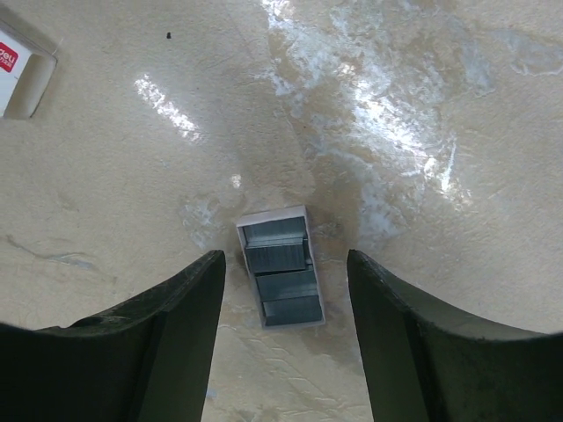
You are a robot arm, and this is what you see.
depth of pixel column 284, row 84
Give it in m. -> 0.142 m
depth of pixel column 227, row 206
Give it in m. -> 0.159 m
depth of pixel column 201, row 13
Give it in m. -> 0.136 m
depth of pixel column 72, row 131
Give it in m. -> 0.154 m
depth of pixel column 299, row 79
Give it in m. -> 0.141 m
depth of pixel column 233, row 226
Give it in m. -> 0.162 m
